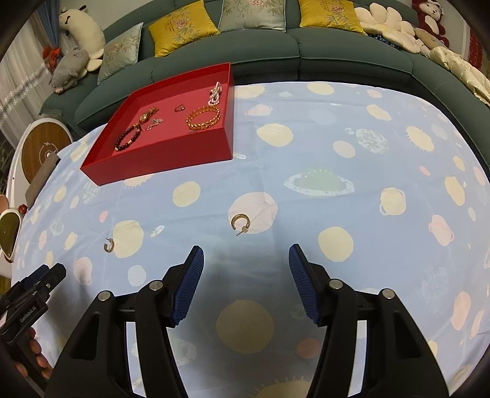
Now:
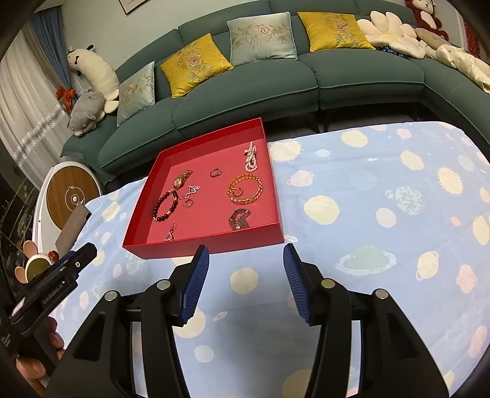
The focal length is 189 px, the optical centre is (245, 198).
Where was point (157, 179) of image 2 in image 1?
[124, 116]
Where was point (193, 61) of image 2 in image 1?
[180, 24]
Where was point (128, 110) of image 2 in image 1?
[110, 68]
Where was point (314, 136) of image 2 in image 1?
[280, 83]
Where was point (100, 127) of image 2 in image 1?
[80, 85]
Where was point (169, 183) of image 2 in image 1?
[135, 119]
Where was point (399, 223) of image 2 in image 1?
[358, 156]
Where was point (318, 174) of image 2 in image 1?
[277, 109]
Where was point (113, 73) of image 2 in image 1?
[101, 33]
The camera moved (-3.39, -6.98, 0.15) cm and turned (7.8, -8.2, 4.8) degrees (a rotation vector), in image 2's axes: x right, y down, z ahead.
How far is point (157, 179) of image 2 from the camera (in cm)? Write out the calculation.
Same point in image 1: (124, 116)
Lens distortion: too large to triangulate
Depth by eye ≈ 36.7 cm
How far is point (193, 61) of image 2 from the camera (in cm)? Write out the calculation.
Same point in image 1: (180, 24)
Lens distortion: too large to triangulate
Depth by eye ≈ 92.2 cm
